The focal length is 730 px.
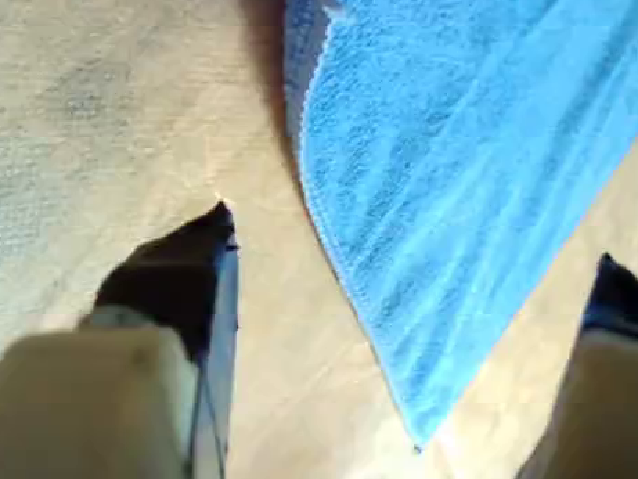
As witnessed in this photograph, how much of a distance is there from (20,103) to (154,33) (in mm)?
29

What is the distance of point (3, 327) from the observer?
0.139 meters

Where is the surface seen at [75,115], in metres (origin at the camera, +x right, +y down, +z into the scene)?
(-0.043, -0.022, 0.131)

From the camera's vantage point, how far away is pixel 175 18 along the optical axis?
0.458ft

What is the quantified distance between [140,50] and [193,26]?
0.043ft

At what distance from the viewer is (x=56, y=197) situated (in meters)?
0.135

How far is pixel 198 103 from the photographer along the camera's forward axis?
15.4cm

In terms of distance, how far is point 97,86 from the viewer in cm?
13.2

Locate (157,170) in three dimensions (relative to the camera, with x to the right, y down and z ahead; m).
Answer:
(-0.034, -0.014, 0.153)

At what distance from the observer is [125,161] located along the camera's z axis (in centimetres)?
14.5

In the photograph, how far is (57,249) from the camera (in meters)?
0.141

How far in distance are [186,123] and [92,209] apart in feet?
0.088

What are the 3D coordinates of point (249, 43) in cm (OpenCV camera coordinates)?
(-1.5, -4.2, 15.8)

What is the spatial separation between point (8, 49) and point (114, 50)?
0.066 feet

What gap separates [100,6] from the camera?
4.97 inches

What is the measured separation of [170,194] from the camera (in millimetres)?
159
